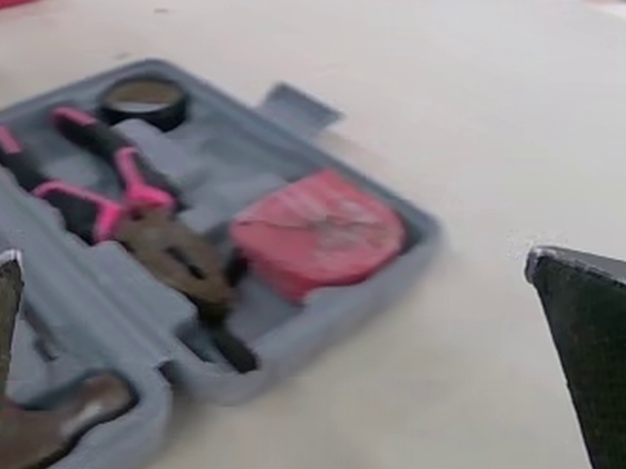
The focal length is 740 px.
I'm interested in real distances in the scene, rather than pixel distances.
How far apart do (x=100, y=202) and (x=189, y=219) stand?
36 mm

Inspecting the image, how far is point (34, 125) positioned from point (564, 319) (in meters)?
0.30

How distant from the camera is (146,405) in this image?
0.719ft

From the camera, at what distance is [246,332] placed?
258mm

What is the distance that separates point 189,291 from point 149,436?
0.202 ft

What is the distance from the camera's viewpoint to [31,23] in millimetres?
457

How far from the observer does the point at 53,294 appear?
0.821 ft

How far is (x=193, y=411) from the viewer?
23.7cm

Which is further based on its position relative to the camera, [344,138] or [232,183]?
[344,138]

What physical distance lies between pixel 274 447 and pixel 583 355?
151 millimetres

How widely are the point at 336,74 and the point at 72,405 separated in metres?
0.27

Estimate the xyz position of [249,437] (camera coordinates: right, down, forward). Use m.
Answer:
(-0.020, 0.064, 0.232)

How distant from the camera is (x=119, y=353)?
0.767 feet

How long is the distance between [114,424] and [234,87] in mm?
235

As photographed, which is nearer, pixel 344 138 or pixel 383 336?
pixel 383 336

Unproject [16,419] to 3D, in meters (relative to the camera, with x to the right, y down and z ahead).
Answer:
(-0.089, 0.056, 0.212)

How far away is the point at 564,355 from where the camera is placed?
0.10 metres

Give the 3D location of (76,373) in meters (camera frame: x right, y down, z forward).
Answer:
(-0.077, 0.045, 0.233)

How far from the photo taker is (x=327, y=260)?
0.27 metres

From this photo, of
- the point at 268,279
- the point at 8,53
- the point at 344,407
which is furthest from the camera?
the point at 8,53

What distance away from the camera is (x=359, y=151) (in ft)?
1.19

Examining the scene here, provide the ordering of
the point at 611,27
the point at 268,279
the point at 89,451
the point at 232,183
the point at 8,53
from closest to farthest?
1. the point at 89,451
2. the point at 268,279
3. the point at 232,183
4. the point at 8,53
5. the point at 611,27

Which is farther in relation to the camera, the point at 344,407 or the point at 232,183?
the point at 232,183
